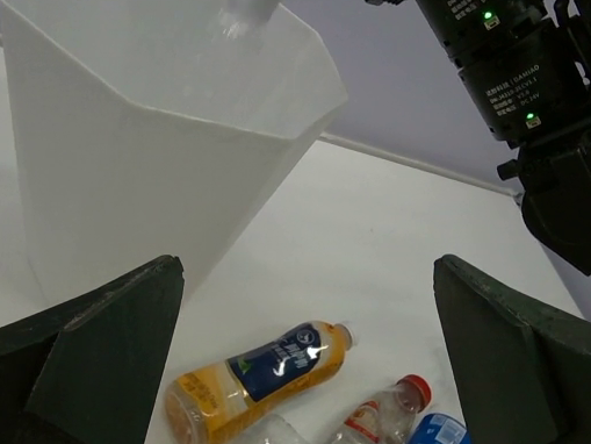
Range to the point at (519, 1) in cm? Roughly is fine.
22 cm

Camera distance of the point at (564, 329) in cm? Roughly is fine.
8 cm

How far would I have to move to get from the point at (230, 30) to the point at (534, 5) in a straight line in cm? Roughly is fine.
26 cm

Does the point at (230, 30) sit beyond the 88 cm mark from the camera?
no

